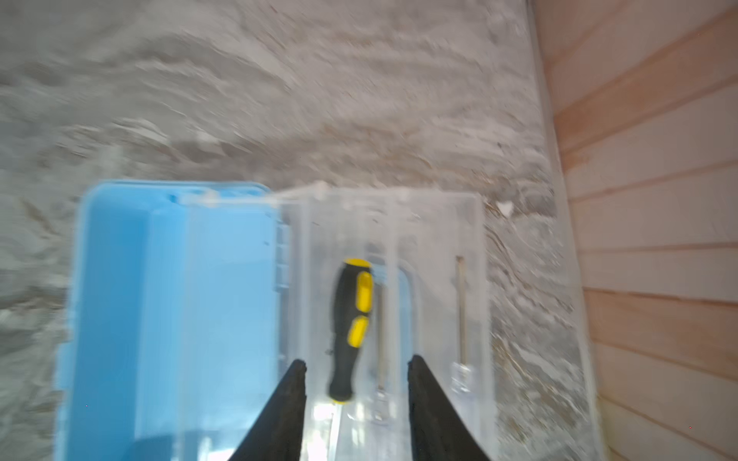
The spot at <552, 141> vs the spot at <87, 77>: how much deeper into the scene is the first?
9.9 cm.
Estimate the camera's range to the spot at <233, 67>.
30.5 cm.
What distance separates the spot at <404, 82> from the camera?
32.3 cm.
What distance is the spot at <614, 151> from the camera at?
32.0 cm.
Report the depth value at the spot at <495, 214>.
31.5 cm.
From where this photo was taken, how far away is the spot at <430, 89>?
32.5 cm.
